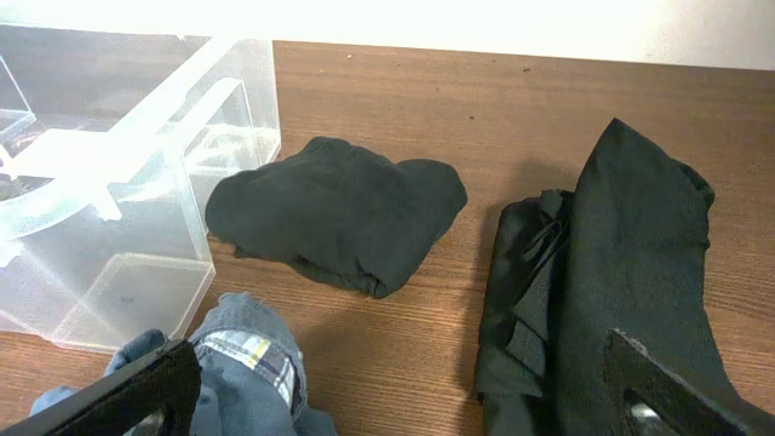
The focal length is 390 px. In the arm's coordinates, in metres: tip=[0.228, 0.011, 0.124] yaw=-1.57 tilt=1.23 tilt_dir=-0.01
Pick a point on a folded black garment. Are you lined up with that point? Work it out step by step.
Folded black garment: pixel (340, 224)
Where the gripper would land, going straight down: below the image
Error right in the image ≈ -0.028 m
Error up in the image ≈ 0.142 m
Image right, in the arm's axes = (cos(yaw), sin(yaw)) = (cos(-1.57), sin(-1.57)) = (0.001, -1.000)
Image up, in the arm's axes = (-sin(yaw), cos(yaw)) = (1.000, 0.001)
Move = error right · image right + error up · image up = -0.028 · (0.001, -1.000) + 0.142 · (1.000, 0.001) = (0.142, 0.028) m
Goal = tip + move = (0.228, 0.011) + (0.142, 0.028) = (0.370, 0.039) m
Length of the move = √(0.142² + 0.028²) = 0.145 m
Lined up (within 0.02 m)? 0.145 ≥ 0.02, so no
